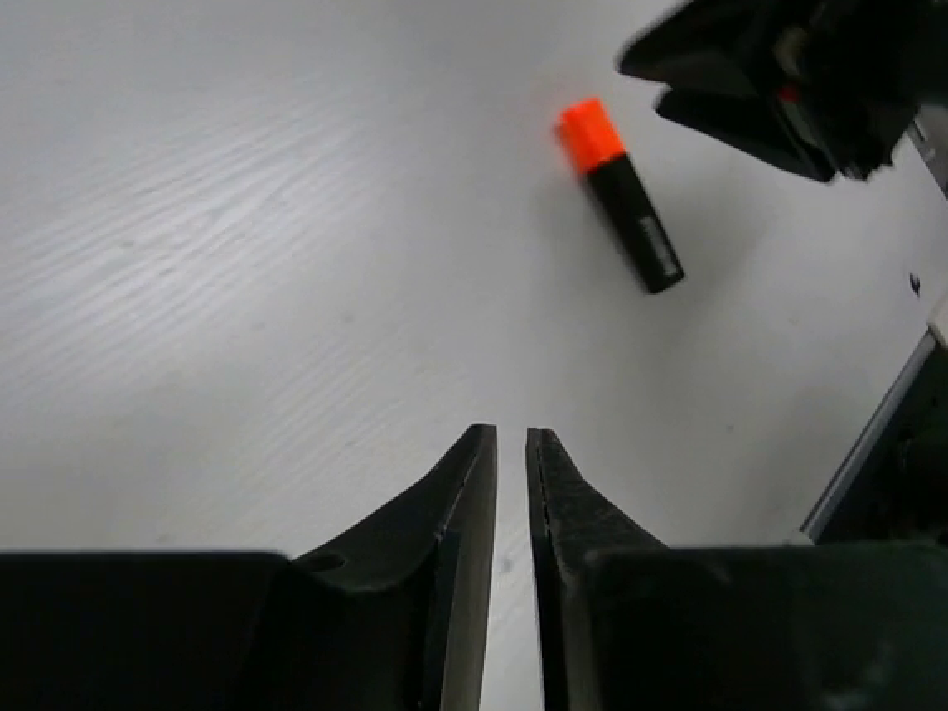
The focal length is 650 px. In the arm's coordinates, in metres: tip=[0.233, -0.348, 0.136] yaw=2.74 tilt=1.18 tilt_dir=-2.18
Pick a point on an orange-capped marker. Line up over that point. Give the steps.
Orange-capped marker: pixel (590, 140)
Where the gripper would land: (377, 479)
Offset right in the picture ≈ 0.093 m
Offset up in the picture ≈ 0.171 m
Picture right, in the arm's axes = (cos(yaw), sin(yaw)) = (cos(2.74), sin(2.74)) = (-0.920, 0.391)
Picture up, in the arm's axes = (-sin(yaw), cos(yaw)) = (-0.391, -0.920)
Move = offset right × picture right + offset up × picture up = 0.093 × (-0.920, 0.391) + 0.171 × (-0.391, -0.920) = (-0.152, -0.121) m
Goal = tip + move = (0.233, -0.348) + (-0.152, -0.121) = (0.081, -0.469) m
Distance to move = √((-0.152)² + (-0.121)²) = 0.194 m
Lined up before moving (within 0.02 m)? 0.194 ≥ 0.02, so no
